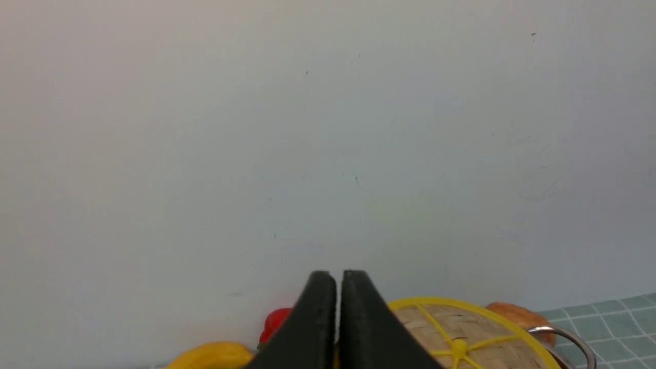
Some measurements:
**Question:** what is distance of the point at (x=351, y=33) to the camera
[m] Answer in JSON.
**Answer:** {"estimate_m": 0.480}

**Question:** How much greater is the camera distance to the point at (x=614, y=205) than to the point at (x=347, y=214), in m? Answer in JSON.
**Answer:** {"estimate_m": 0.085}

**Question:** Calculate the distance from the point at (x=347, y=214) to the point at (x=351, y=33). [m] Answer in JSON.
**Answer:** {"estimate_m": 0.209}

**Question:** Can you tell how far the point at (x=430, y=163) is from the camera, in m? Answer in JSON.
**Answer:** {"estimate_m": 0.560}

**Question:** Range to the point at (x=315, y=256), in m? Answer in JSON.
**Answer:** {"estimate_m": 0.577}

**Question:** Measure how far the point at (x=231, y=305) and the point at (x=614, y=205) are from each other. [m] Answer in JSON.
**Answer:** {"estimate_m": 0.538}

**Question:** What's the length of the vector from the point at (x=430, y=163) to the point at (x=315, y=256), in m? Answer in JSON.
**Answer:** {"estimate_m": 0.182}

**Question:** Let me know the depth of the point at (x=231, y=305). [m] Answer in JSON.
**Answer:** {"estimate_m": 0.579}

